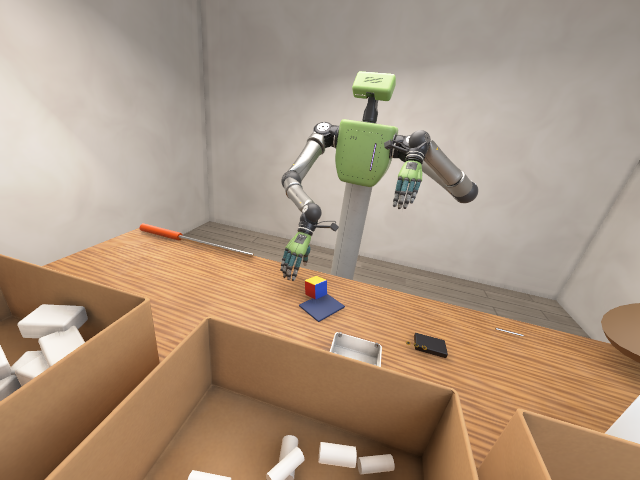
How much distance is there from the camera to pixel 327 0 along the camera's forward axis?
87.41 inches

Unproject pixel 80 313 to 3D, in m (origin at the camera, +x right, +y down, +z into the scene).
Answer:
(-0.533, 0.164, 0.607)

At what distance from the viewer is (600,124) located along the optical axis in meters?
2.090

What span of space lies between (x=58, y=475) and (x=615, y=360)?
1.375 meters

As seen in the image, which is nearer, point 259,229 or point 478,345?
point 478,345

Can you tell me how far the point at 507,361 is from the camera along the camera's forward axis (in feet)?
2.667

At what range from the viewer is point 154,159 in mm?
2340

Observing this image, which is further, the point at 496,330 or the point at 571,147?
the point at 571,147

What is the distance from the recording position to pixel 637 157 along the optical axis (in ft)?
6.921

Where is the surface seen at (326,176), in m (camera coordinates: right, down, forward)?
(0.066, -0.644, 2.763)

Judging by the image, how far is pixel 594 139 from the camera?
2.133 meters

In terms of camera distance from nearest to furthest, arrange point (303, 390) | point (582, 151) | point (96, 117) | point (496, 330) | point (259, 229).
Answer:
point (303, 390) < point (496, 330) < point (96, 117) < point (582, 151) < point (259, 229)

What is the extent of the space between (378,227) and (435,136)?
981mm

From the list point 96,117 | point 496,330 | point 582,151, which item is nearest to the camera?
point 496,330

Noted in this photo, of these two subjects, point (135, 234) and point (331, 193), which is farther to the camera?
point (331, 193)

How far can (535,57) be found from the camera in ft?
6.689

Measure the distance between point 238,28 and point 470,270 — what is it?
3.178m

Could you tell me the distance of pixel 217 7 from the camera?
7.989ft

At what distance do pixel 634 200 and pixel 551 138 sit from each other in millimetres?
752

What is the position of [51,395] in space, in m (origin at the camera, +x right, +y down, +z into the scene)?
(-0.405, 0.235, 0.411)

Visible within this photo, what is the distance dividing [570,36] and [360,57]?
58.92 inches

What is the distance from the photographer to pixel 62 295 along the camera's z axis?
0.631 m

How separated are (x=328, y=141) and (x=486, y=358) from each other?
1149 mm
